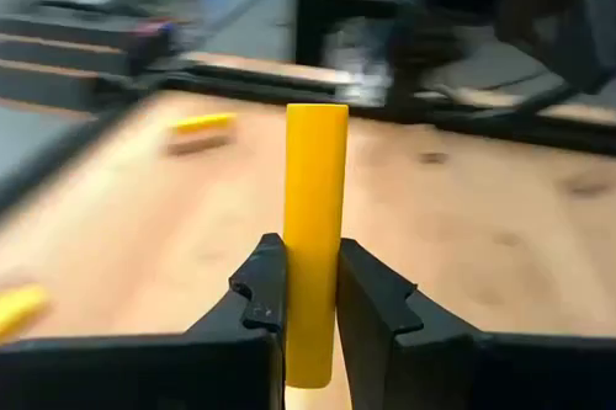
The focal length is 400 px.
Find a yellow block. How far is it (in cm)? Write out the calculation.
Location: (195, 124)
Edge pixels: (170, 128), (234, 118)
Span in the image = √((234 - 170)² + (128 - 118)²) = 65 px
True span ≈ 8.2 cm
Distance = focal length × true span / span in the image = 400 × 8.2 / 65 = 50.5 cm
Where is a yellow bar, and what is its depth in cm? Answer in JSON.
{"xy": [316, 121], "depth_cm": 10.0}
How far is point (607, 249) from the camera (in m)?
0.38
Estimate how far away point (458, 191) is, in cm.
44.7
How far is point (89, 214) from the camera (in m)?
0.38
